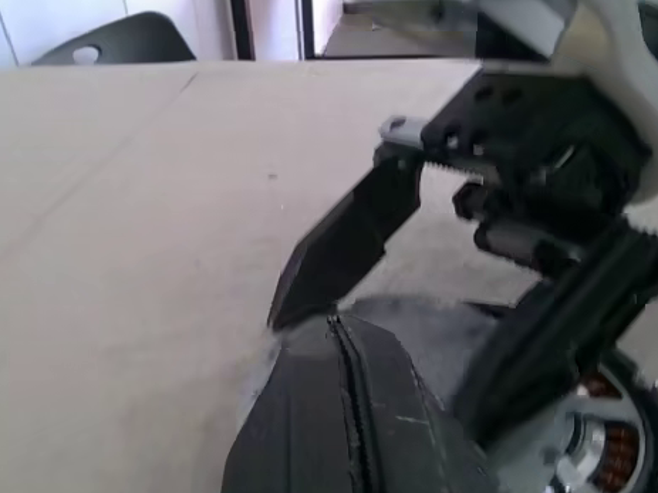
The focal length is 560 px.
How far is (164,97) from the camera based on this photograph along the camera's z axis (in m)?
0.49

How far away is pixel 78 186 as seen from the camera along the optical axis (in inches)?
13.97

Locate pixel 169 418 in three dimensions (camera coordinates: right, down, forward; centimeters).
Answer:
(-5.8, 6.3, 19.4)

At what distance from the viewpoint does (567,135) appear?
14.9 cm

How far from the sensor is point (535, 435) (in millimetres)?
147

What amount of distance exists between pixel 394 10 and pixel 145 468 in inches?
6.17

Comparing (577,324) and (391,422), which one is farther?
(577,324)

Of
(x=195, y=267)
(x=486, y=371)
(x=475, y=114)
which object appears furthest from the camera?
(x=195, y=267)

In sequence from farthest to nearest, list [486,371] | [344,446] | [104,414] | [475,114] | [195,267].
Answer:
1. [195,267]
2. [104,414]
3. [475,114]
4. [486,371]
5. [344,446]

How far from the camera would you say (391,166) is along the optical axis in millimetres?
186

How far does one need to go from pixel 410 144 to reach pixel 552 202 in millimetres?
45

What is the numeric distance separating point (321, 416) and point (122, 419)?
0.16m

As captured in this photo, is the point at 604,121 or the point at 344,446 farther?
the point at 604,121

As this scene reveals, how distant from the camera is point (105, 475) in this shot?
175 mm

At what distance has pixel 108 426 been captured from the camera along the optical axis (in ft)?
0.63

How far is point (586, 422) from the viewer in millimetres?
158

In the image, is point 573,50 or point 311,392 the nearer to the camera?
point 311,392

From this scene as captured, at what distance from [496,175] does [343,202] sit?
5.4cm

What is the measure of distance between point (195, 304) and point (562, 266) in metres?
0.16

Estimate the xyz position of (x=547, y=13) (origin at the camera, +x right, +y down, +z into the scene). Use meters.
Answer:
(0.051, -0.054, 0.136)

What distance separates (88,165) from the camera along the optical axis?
0.38 metres

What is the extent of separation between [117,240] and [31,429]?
128mm

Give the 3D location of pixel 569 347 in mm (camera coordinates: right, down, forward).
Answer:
(56, 24, 131)
